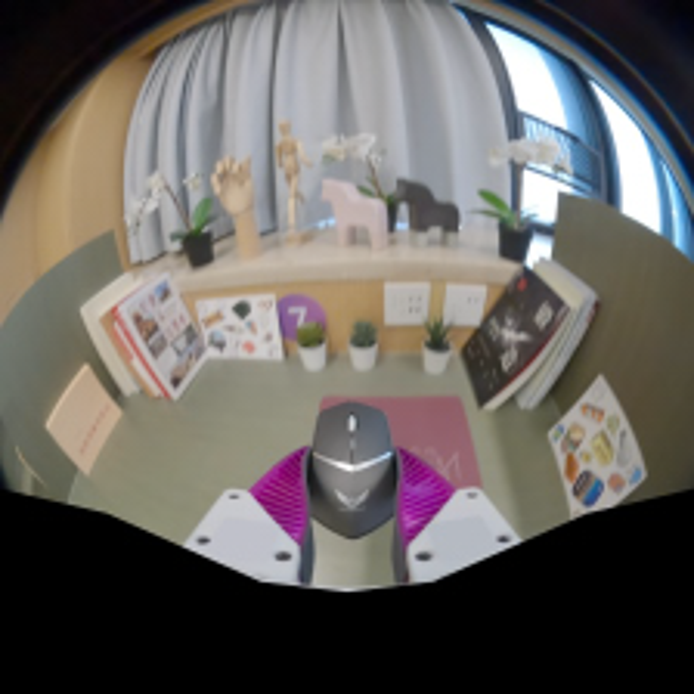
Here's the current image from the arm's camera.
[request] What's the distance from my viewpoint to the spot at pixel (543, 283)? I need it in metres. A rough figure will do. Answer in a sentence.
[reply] The range from the camera to the spot at pixel (543, 283) is 0.37 metres.
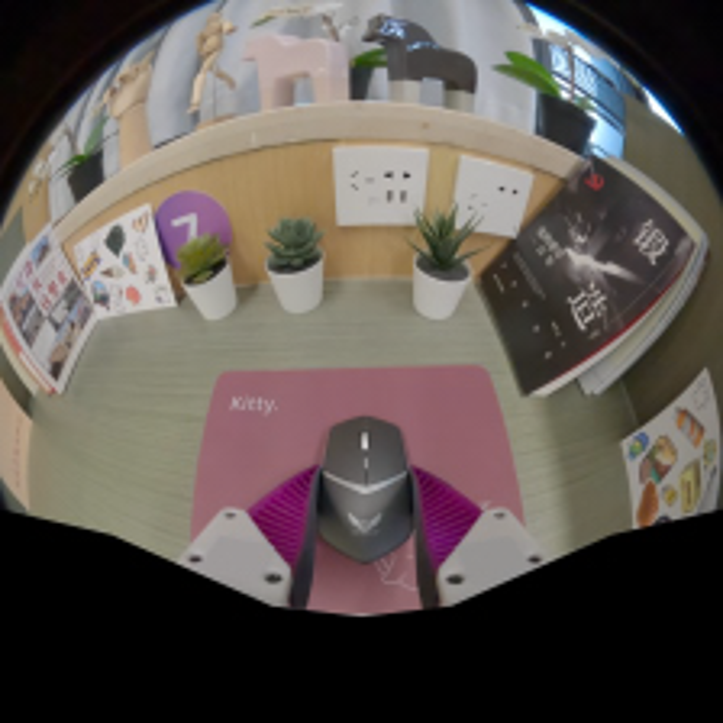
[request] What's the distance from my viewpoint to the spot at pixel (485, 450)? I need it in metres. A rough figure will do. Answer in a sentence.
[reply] The range from the camera to the spot at pixel (485, 450) is 0.21 metres.
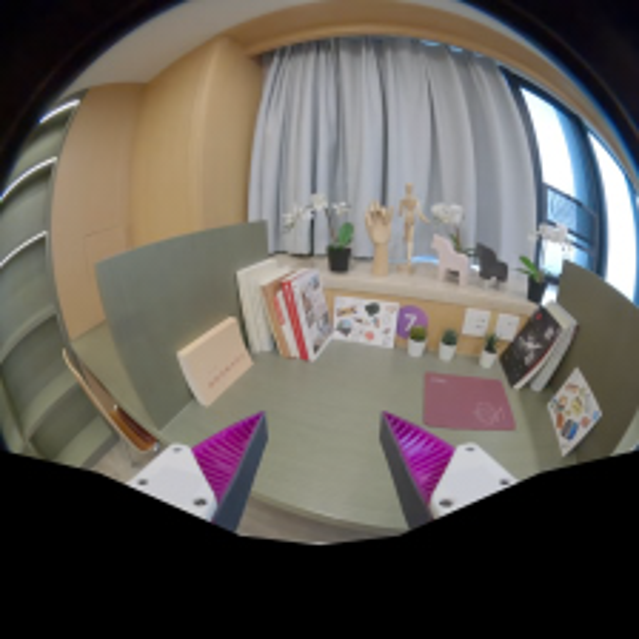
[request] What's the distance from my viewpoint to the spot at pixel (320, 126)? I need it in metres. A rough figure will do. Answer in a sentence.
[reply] The range from the camera to the spot at pixel (320, 126) is 0.87 metres.
